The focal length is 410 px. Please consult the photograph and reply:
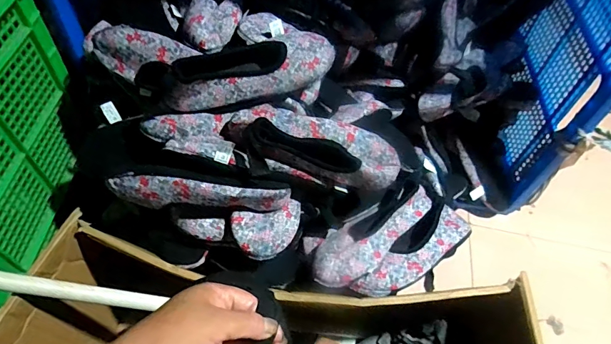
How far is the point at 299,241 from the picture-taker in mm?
710

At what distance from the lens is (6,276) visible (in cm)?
54.3

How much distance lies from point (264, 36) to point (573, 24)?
705mm

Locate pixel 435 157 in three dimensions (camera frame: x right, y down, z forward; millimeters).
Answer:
(306, -33, 966)

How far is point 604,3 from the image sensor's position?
81.9 cm

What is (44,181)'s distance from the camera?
2.499 feet

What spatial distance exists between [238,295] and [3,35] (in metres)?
0.580

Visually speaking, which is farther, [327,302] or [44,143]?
[44,143]

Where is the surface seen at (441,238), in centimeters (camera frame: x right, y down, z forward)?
(23.2, 11.3, 70.0)

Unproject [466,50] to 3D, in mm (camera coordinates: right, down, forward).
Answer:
(363, -274, 931)

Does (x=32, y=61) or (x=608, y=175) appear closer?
(x=32, y=61)

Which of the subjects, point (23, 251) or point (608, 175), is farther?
point (608, 175)

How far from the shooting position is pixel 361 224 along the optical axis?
695 millimetres

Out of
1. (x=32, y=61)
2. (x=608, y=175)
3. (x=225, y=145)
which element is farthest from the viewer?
(x=608, y=175)

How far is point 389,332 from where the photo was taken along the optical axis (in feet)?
2.555

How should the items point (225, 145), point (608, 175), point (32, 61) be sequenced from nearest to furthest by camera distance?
point (225, 145) → point (32, 61) → point (608, 175)

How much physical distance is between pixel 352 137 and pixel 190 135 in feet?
0.783

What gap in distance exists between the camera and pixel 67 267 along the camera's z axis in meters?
0.650

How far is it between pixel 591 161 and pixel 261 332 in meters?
1.312

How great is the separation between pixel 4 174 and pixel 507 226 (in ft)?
3.600

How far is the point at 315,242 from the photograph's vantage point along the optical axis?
0.707 metres

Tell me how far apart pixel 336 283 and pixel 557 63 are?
747 millimetres

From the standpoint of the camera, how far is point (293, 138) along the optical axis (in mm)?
597
